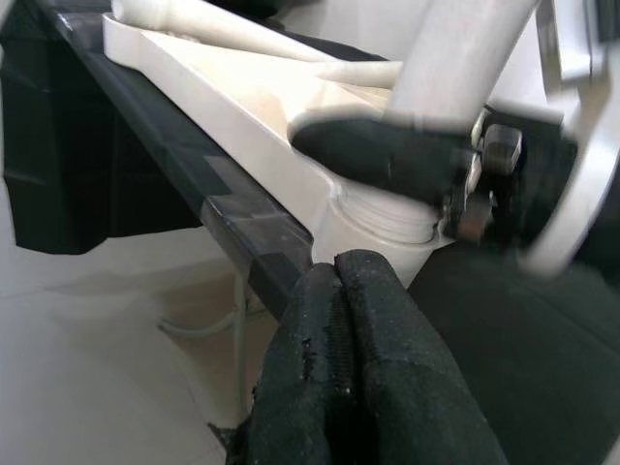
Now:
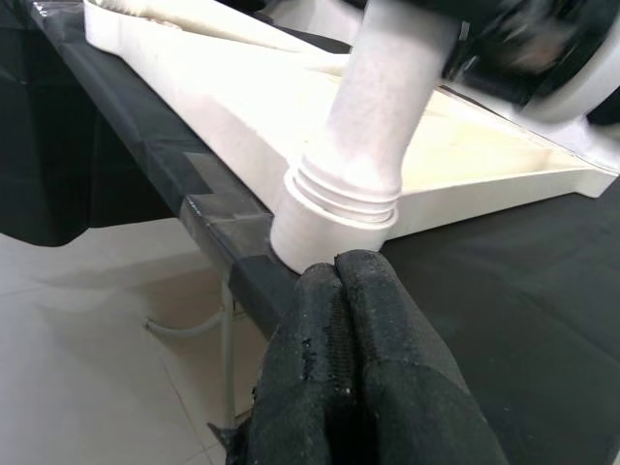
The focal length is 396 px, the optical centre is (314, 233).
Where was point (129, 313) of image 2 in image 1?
[144, 315]
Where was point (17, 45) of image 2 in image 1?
[41, 56]
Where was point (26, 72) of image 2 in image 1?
[49, 82]
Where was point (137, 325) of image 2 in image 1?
[151, 326]
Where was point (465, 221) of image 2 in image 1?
hidden
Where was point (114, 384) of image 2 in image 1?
[131, 384]
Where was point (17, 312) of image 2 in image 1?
[37, 315]
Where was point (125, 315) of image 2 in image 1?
[140, 317]
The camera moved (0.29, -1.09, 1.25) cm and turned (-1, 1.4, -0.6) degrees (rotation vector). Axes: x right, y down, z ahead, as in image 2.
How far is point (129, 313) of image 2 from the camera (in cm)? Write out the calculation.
Same point in image 1: (144, 315)
Lens distortion: small
Corrected for the turn = (144, 315) rotated by (1, -1.4, 0.6) degrees = (132, 307)
Parallax in y = 307 - 313 = -6 px, too small to triangulate
Depth: about 89.8 cm
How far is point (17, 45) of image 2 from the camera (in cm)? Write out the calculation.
Same point in image 1: (41, 56)
Lens distortion: small
Corrected for the turn = (41, 56) rotated by (1, -1.4, 0.6) degrees = (26, 41)
Parallax in x = 26 - 17 = 9 px, too small to triangulate
Depth: about 56.1 cm
